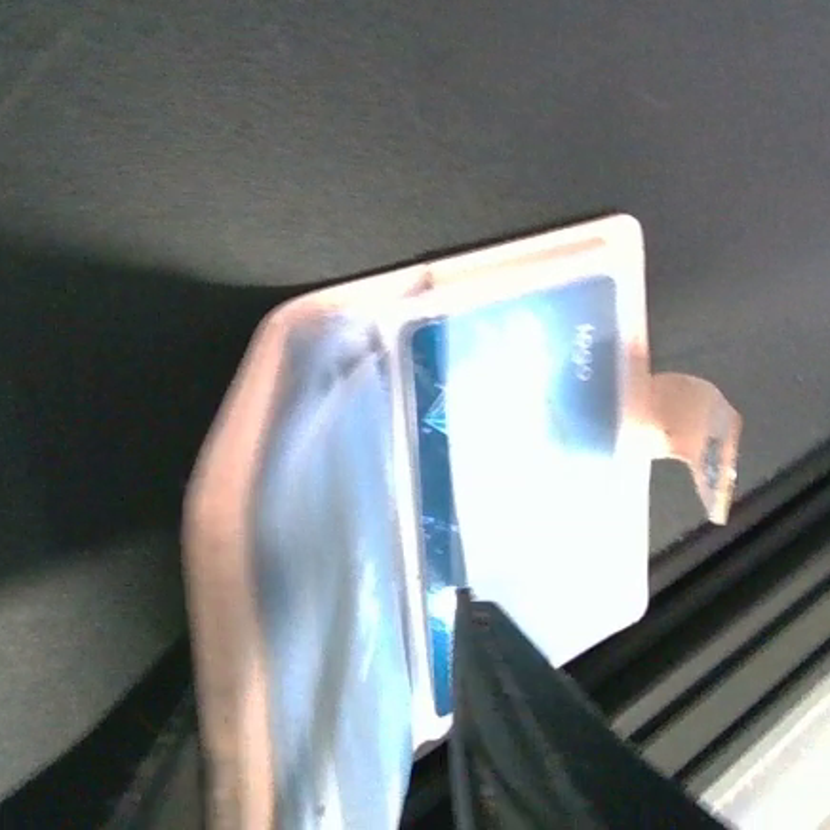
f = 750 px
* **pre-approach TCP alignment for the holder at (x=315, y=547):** 0.2 inches to the left; 0.4 inches up
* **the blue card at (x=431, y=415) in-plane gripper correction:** 0.5 inches to the right; 0.2 inches up
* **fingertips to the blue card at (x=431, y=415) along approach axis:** 1.9 inches
